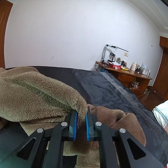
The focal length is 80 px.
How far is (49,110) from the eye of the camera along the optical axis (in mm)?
102

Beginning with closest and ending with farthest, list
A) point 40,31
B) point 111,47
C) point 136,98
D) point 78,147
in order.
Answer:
point 78,147
point 136,98
point 40,31
point 111,47

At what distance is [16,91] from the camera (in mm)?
97

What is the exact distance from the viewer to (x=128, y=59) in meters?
1.770

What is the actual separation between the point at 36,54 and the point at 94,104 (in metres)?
1.494

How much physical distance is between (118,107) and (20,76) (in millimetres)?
292

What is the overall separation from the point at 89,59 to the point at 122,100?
1.399 m

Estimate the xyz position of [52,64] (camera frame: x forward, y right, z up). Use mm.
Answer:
(1414, -610, 383)

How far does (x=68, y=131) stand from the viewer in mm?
67

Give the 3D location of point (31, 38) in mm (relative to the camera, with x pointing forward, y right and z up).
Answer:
(1045, -962, 879)

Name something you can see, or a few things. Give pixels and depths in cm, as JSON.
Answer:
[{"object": "white wall", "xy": [69, 32], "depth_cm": 120.3}]

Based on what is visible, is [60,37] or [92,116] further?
[60,37]

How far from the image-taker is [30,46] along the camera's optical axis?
43.85 inches

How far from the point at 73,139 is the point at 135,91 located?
2.038 m

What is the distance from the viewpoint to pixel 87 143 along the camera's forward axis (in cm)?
8.4

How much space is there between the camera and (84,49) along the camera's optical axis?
1444mm

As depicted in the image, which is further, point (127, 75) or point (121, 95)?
point (127, 75)

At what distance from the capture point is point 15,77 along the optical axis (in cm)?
10.4
